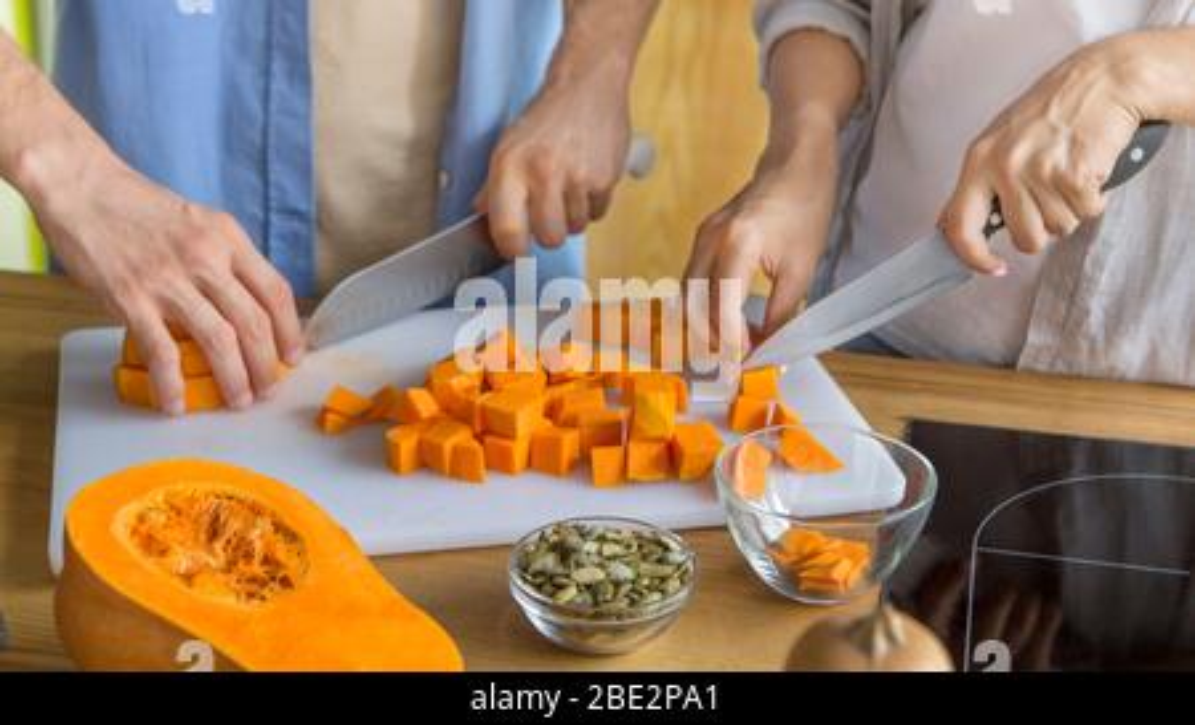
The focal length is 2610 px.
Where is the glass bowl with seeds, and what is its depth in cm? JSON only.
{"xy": [601, 582], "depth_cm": 134.6}
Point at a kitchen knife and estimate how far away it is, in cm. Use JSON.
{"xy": [909, 277], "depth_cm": 157.7}
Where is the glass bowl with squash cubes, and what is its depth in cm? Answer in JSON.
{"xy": [824, 508], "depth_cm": 149.6}
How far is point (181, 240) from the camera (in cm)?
158.0
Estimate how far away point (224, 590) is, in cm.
128.2
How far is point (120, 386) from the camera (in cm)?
160.1
